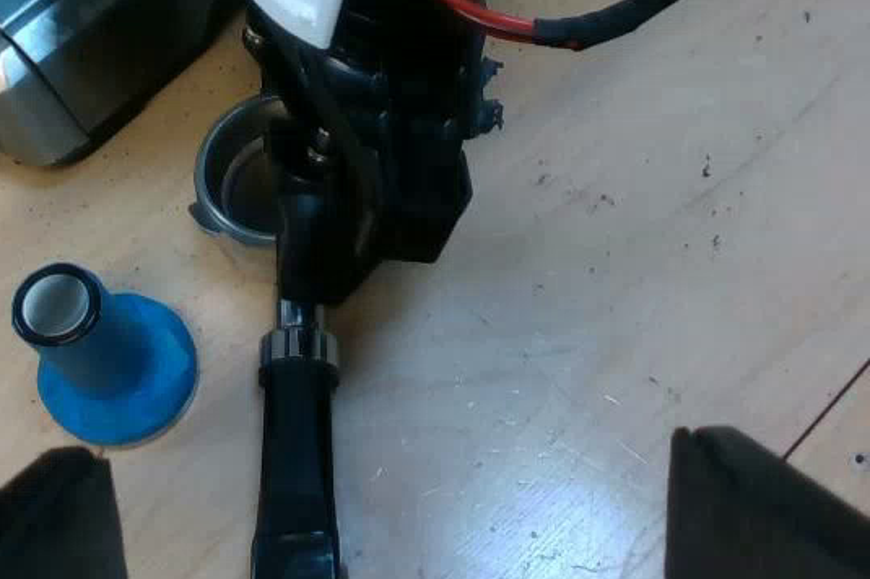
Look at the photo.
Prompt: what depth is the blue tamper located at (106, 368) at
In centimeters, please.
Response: 28.8 centimeters or so.

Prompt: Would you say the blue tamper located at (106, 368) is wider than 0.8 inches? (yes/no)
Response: yes

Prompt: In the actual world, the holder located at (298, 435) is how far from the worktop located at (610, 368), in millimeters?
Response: I get 107 millimeters.

